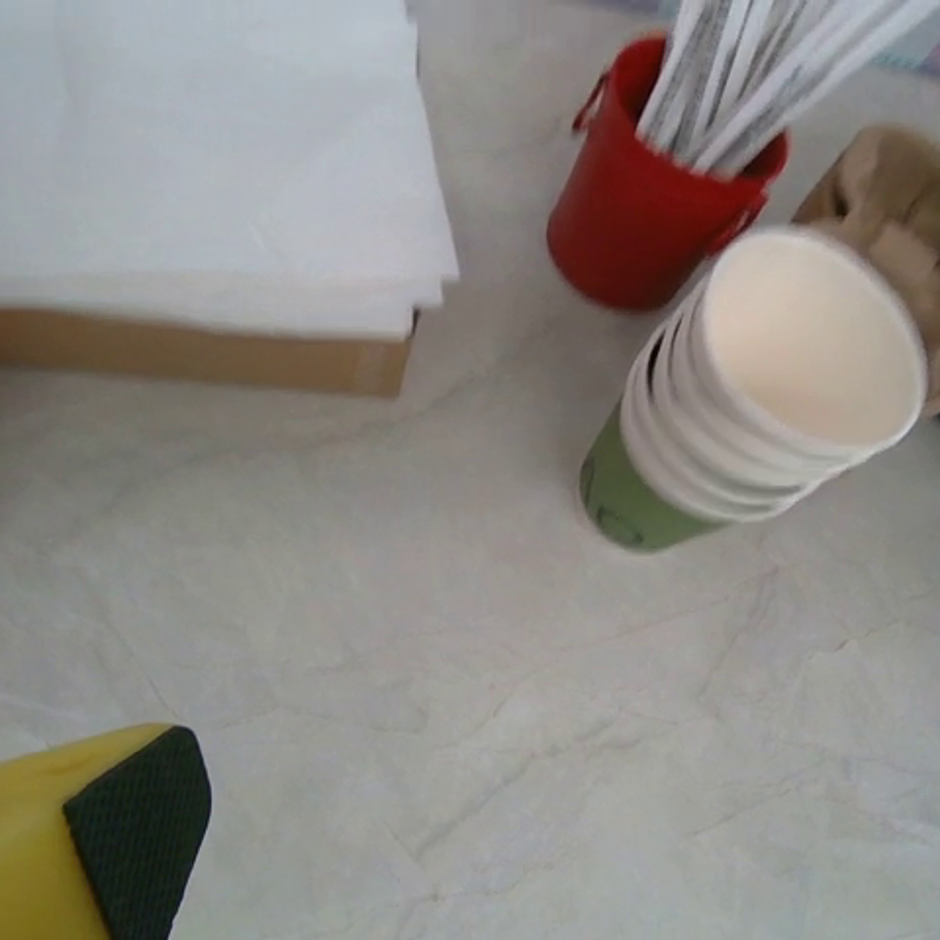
Which way should the camera turn, right or left, for the box at 179,159 to still be visible after whatever is at the centre of the current view has left the frame? -> Left.
Would the box at 179,159 sit on the right once the photo is rotated through 180 degrees? -> Yes.
